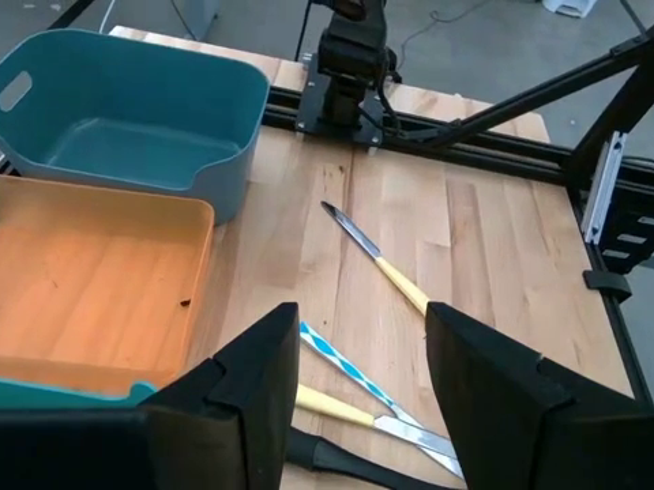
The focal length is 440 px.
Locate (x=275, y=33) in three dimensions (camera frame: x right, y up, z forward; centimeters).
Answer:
(-29.5, 122.5, 254.9)

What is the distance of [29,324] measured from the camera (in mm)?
409

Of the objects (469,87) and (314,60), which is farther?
(469,87)

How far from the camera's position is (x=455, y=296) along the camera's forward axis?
1.696ft

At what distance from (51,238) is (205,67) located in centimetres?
26.4

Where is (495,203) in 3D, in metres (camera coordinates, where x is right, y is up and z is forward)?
(0.239, 0.059, 0.627)

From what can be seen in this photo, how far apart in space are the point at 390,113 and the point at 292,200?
0.211 metres

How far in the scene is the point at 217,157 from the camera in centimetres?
58.7

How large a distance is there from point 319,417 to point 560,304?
331mm

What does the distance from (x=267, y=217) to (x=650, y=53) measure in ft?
1.612

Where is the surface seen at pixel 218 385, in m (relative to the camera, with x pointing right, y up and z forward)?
(-0.016, -0.021, 0.066)

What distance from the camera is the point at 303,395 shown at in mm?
406

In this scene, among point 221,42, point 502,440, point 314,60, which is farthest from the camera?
point 221,42

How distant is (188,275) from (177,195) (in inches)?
3.42

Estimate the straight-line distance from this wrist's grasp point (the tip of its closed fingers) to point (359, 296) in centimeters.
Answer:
38.7

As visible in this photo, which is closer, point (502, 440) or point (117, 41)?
point (502, 440)

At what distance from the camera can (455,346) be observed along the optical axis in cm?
8.4

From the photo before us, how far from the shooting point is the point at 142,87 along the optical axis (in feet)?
1.816

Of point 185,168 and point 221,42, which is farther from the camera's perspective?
point 221,42

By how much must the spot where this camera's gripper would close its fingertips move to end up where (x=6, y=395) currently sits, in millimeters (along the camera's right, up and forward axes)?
(-242, -89, 204)

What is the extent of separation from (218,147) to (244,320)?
0.855 ft

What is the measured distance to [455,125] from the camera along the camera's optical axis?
2.086 feet

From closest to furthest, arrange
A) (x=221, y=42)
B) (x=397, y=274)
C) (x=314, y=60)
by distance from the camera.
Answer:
(x=397, y=274) → (x=314, y=60) → (x=221, y=42)

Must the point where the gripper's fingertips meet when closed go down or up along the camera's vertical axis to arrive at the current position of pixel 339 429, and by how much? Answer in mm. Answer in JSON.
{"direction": "down", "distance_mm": 149}

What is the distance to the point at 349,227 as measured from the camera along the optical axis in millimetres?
550

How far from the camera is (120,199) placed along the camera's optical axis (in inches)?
17.74

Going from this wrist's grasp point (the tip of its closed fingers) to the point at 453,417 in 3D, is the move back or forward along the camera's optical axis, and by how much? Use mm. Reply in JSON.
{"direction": "back", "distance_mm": 21}
